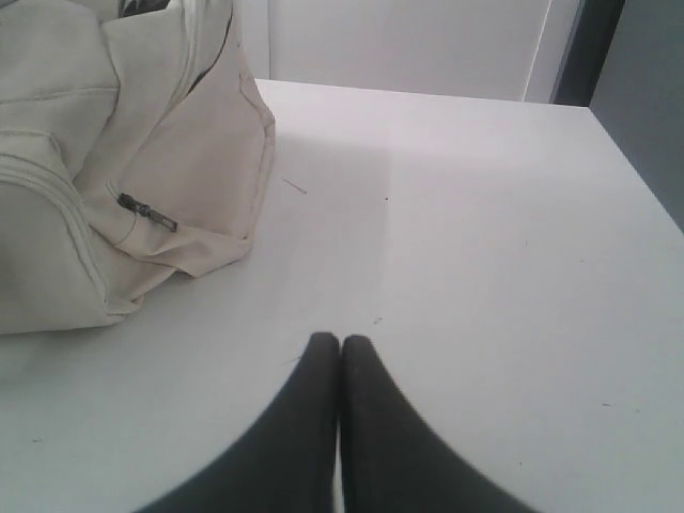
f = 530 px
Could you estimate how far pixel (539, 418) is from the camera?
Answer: Approximately 28.8 cm.
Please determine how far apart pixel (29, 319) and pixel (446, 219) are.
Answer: Estimated: 31.2 cm.
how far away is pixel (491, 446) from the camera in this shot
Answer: Its depth is about 27.5 cm.
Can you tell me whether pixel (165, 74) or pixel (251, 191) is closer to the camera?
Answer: Pretty sure it's pixel (165, 74).
